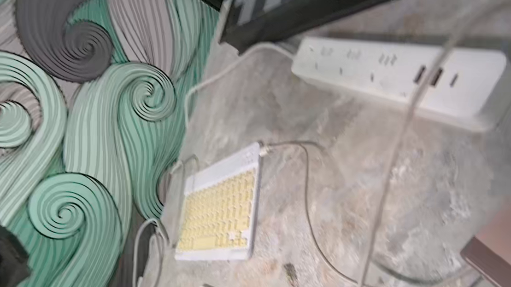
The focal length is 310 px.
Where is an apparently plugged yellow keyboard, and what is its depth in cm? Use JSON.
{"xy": [220, 192], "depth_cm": 48.1}
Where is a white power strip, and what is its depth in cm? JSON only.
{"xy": [359, 67], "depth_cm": 27.1}
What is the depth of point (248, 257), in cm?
38.5
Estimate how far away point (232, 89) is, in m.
0.55
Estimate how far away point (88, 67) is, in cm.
64.9
